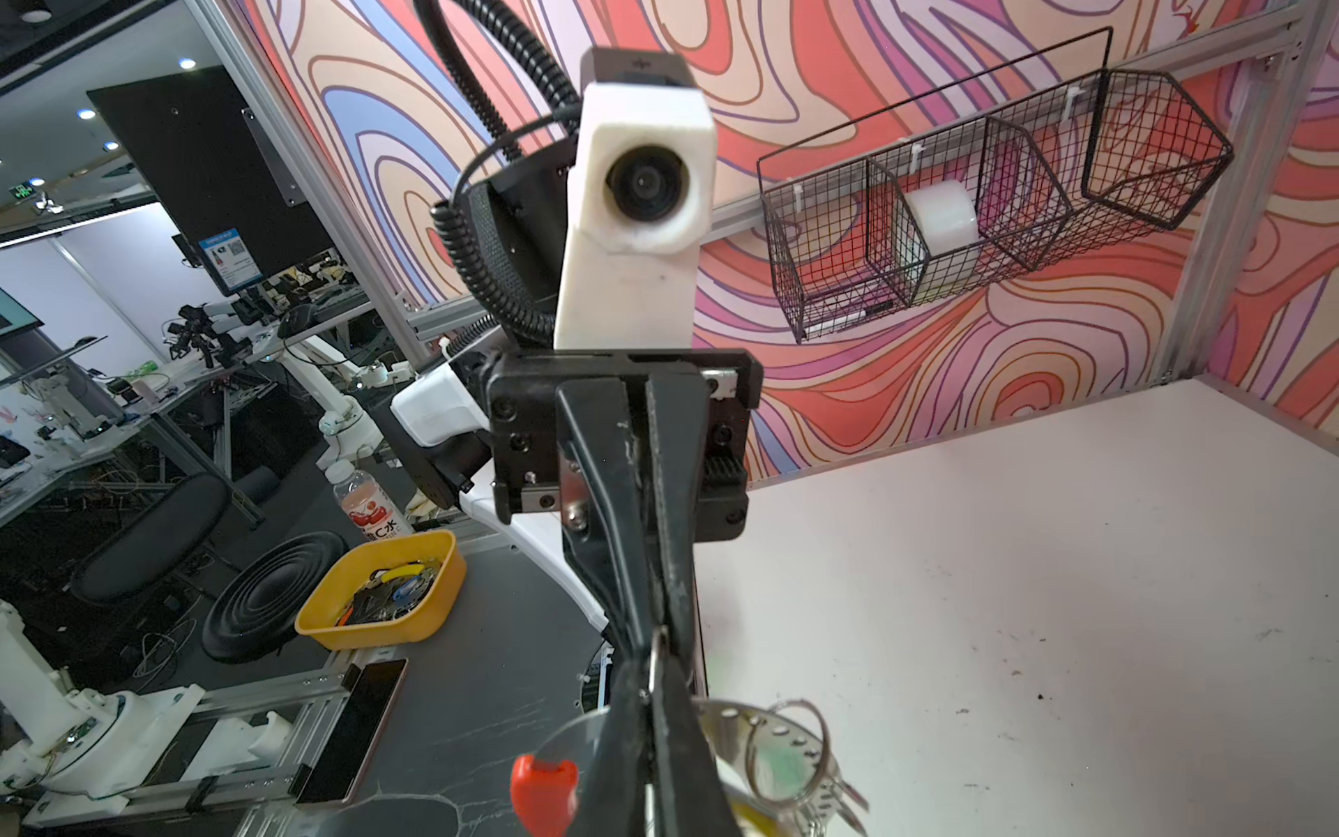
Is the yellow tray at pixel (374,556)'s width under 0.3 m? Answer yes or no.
Yes.

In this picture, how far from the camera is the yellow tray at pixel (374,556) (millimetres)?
810 mm.

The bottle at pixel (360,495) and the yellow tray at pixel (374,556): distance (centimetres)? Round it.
10 cm.

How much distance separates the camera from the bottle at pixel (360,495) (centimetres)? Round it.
80 cm.

